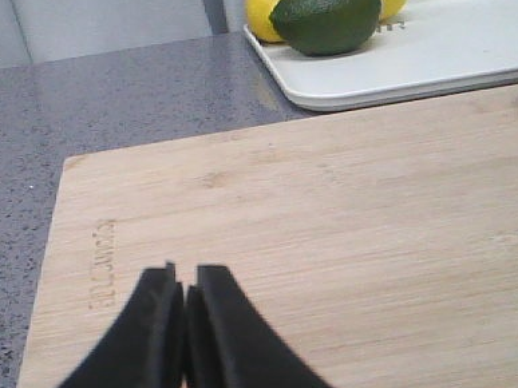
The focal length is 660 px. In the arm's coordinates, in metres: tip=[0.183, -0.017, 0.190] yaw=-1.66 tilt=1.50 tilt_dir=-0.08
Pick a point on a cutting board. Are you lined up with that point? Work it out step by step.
Cutting board: at (419, 242)
Spot straight below the gripper: below the picture
Error right in the picture ≈ 0.086 m
Error up in the picture ≈ 0.120 m
Picture right, in the arm's axes = (cos(yaw), sin(yaw)) = (cos(-1.66), sin(-1.66)) = (-0.089, -0.996)
Picture up, in the arm's axes = (-sin(yaw), cos(yaw)) = (0.996, -0.089)
Move = error right × picture right + error up × picture up = 0.086 × (-0.089, -0.996) + 0.120 × (0.996, -0.089) = (0.112, -0.096) m
Target = tip + move = (0.183, -0.017) + (0.112, -0.096) = (0.295, -0.113) m
Distance to move = √(0.112² + (-0.096)²) = 0.148 m
Lined up (within 0.02 m)? 0.148 ≥ 0.02, so no
